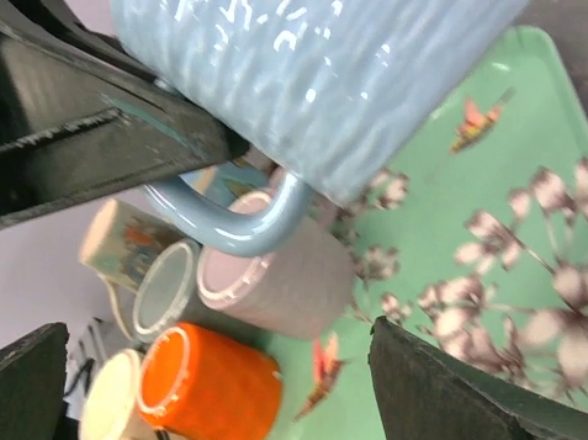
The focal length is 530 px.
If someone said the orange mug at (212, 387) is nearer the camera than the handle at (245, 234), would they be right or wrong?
wrong
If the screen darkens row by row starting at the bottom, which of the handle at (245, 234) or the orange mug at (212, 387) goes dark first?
the orange mug
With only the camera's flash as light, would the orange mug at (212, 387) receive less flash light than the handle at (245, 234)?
yes
